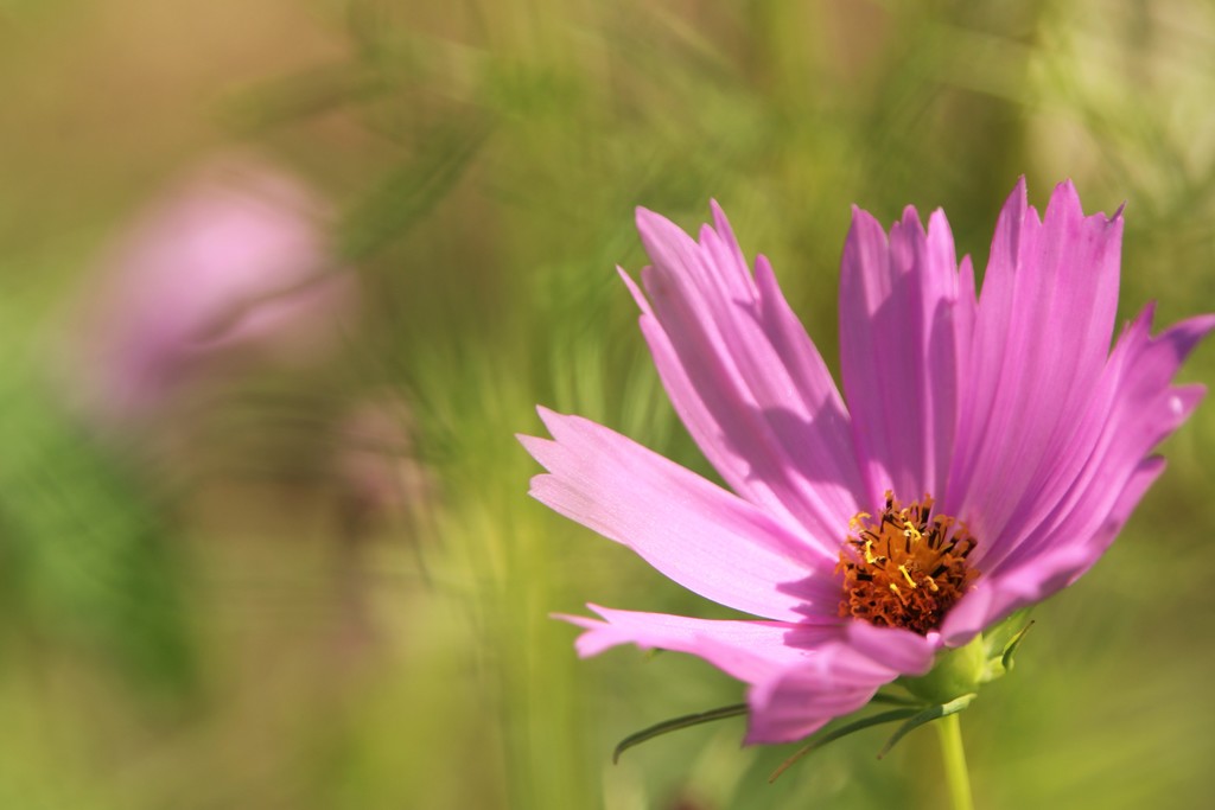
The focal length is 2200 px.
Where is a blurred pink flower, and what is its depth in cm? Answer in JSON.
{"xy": [208, 289], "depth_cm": 40.9}
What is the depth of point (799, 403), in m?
0.193
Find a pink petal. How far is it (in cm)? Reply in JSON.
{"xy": [1031, 364], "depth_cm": 17.6}
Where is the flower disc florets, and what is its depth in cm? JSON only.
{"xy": [904, 566], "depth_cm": 19.5}
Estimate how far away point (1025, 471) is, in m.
0.182
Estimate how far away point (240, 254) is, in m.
0.416
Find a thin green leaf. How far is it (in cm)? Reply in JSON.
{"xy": [843, 734], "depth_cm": 15.8}
